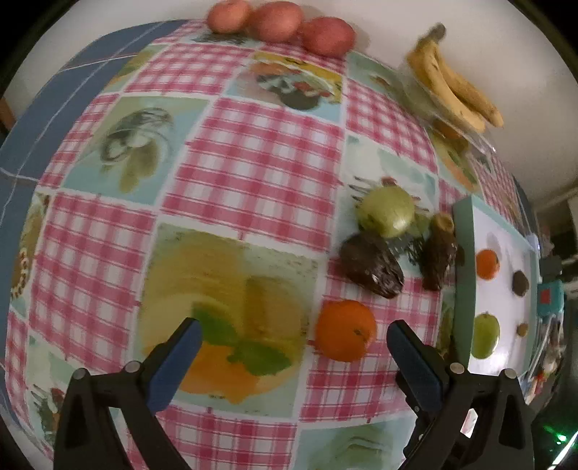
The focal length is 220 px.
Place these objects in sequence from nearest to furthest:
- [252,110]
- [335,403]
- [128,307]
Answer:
[128,307] < [335,403] < [252,110]

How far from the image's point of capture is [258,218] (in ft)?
0.485

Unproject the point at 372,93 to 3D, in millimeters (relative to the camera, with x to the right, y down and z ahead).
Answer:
(104, -209, 220)

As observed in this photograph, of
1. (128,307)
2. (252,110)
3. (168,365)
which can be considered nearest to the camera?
(168,365)

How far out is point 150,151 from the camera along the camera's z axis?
0.447 ft

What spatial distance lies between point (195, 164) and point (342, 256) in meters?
0.124

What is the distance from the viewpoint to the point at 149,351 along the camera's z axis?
111mm

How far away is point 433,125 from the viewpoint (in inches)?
9.63

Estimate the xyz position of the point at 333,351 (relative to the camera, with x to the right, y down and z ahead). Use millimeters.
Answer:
(24, 56, 118)

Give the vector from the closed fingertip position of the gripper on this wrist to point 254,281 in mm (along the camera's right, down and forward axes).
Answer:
(-24, -17, 8)

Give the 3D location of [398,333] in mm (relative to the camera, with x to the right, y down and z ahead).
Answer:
(49, 37, 91)

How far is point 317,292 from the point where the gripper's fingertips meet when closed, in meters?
0.026

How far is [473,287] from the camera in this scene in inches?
6.13

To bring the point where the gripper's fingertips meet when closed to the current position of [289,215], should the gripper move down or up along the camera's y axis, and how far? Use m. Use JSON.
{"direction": "up", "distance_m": 0.062}

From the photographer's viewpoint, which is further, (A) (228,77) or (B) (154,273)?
(A) (228,77)

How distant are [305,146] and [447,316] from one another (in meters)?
0.208

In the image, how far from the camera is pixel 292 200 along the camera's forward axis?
157 mm

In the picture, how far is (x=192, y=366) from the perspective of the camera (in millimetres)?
117

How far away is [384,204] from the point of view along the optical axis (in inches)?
5.51

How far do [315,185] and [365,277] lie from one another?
79mm

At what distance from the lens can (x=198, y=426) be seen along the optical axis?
0.106 meters

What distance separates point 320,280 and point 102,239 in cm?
16.1

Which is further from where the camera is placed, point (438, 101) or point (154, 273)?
point (438, 101)

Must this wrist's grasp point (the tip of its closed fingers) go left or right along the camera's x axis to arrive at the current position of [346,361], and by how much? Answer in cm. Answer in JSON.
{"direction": "right", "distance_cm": 3.3}

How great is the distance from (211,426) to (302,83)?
31.6 centimetres

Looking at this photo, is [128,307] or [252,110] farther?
[252,110]

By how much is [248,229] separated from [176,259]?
0.170 feet
